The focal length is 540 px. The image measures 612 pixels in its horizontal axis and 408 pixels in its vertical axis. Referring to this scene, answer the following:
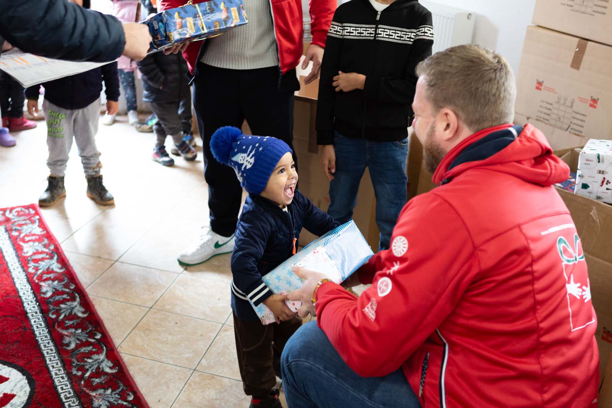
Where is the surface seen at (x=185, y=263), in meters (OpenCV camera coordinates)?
(-0.53, 0.26, 2.36)

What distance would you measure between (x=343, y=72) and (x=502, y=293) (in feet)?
4.12

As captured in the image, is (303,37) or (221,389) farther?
(303,37)

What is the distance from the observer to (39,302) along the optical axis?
209cm

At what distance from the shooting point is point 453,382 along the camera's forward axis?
1.00m

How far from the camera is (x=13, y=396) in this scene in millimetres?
1646

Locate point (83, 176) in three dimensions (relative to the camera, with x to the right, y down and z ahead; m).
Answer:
(-1.31, -0.16, 3.13)

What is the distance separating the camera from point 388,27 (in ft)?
6.20

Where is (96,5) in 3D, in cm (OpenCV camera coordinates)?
(-117, -111, 300)

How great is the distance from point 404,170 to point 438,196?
1101 mm

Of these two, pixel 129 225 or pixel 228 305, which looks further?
pixel 129 225

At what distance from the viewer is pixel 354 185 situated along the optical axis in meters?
2.12

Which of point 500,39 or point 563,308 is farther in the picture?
point 500,39

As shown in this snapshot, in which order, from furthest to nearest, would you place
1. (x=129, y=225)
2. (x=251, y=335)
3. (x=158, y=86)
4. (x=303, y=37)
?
(x=158, y=86)
(x=129, y=225)
(x=303, y=37)
(x=251, y=335)

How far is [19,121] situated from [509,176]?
3.55 m

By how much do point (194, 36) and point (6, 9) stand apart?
67 centimetres

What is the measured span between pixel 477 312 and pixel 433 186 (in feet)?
4.63

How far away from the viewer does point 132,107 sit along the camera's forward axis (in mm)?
3924

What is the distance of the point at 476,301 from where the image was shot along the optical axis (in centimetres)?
97

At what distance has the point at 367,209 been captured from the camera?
2.34 m

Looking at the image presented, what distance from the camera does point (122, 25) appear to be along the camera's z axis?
1.38 m

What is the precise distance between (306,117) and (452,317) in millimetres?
1450

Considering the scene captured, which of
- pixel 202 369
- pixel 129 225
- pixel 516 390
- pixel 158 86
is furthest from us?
pixel 158 86
